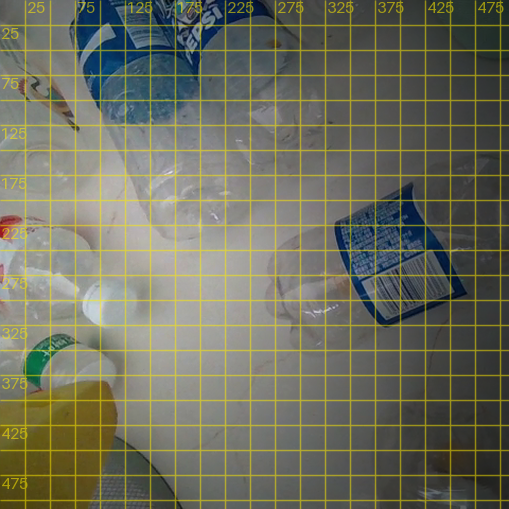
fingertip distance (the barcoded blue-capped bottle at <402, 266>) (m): 0.09
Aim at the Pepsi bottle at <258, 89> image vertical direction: up
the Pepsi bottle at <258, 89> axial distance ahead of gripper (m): 0.15
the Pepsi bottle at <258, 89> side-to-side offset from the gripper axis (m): left 0.03
